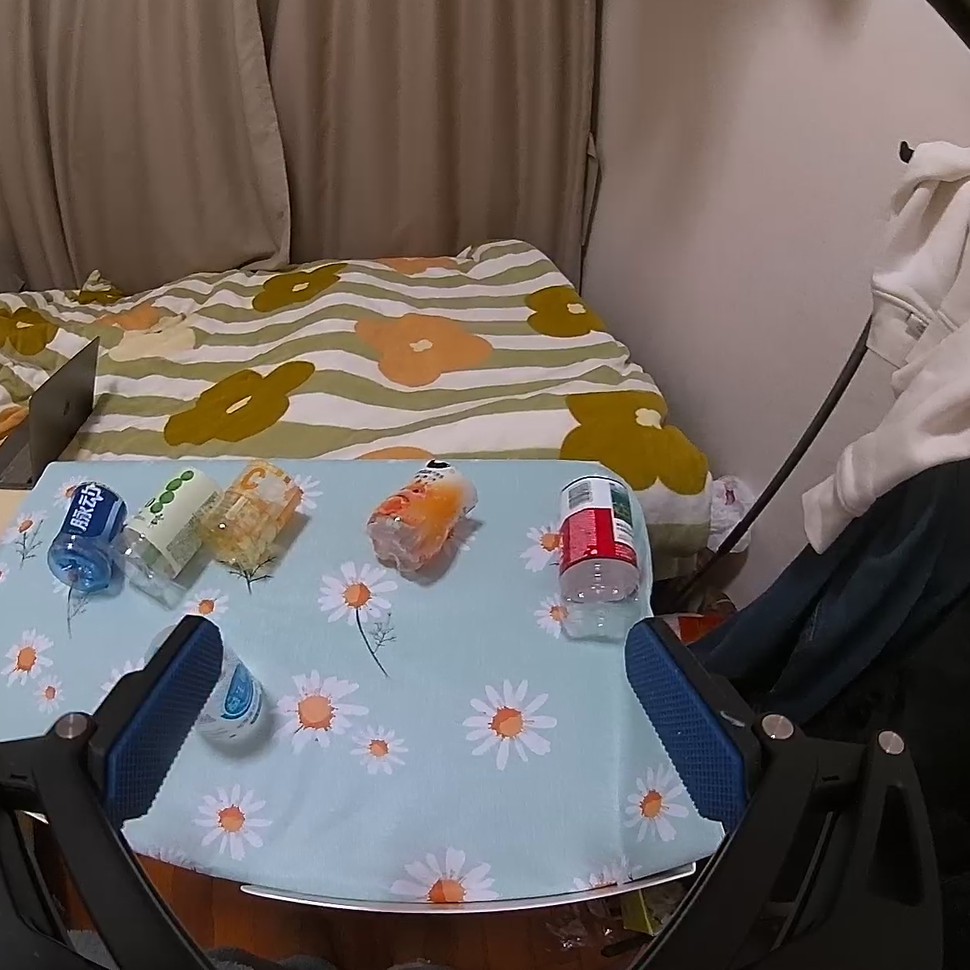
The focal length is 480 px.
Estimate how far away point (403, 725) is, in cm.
30.6
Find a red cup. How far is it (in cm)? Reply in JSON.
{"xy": [599, 548], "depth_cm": 34.2}
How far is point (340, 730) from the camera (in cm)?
30.3
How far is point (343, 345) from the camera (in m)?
0.954
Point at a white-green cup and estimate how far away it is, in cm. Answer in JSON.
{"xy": [170, 528], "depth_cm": 36.1}
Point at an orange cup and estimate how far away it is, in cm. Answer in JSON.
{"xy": [423, 518], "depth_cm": 37.0}
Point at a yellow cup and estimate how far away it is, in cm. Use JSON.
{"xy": [255, 522], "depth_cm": 37.4}
